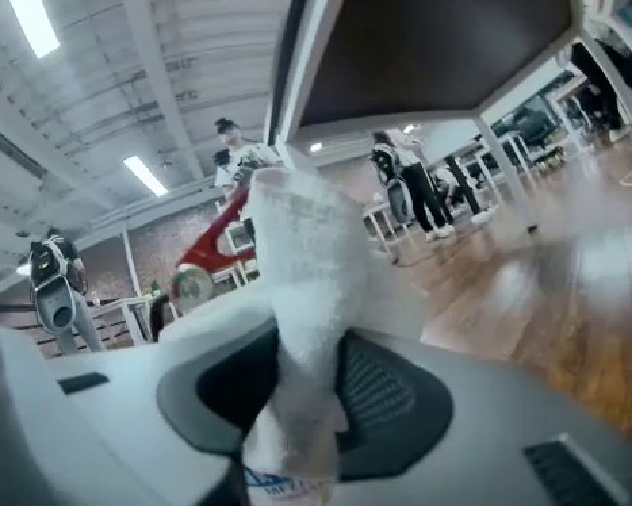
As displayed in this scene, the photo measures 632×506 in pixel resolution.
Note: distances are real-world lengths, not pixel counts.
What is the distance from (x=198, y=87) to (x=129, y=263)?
11.710 ft

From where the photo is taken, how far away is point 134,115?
5.671 feet

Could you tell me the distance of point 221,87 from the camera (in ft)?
6.684

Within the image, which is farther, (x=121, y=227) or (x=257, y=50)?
(x=121, y=227)

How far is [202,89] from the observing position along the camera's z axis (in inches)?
76.20

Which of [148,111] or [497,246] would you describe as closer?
[497,246]

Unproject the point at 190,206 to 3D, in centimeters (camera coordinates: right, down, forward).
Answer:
(-267.1, -92.2, 381.6)

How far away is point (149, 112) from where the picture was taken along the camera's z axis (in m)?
1.833

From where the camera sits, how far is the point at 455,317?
63.1 centimetres

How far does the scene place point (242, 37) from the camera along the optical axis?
146.1 cm

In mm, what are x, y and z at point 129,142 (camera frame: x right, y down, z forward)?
(-2787, -1523, 2069)

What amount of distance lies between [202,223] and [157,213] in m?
1.017

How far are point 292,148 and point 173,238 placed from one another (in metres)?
4.311

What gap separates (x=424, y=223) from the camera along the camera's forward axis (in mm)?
1903

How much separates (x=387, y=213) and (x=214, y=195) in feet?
13.767

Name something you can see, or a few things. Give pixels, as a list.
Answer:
- cloth [306,269]
- extinguisher [199,242]

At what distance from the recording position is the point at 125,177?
266.1cm

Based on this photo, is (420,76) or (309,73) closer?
(309,73)
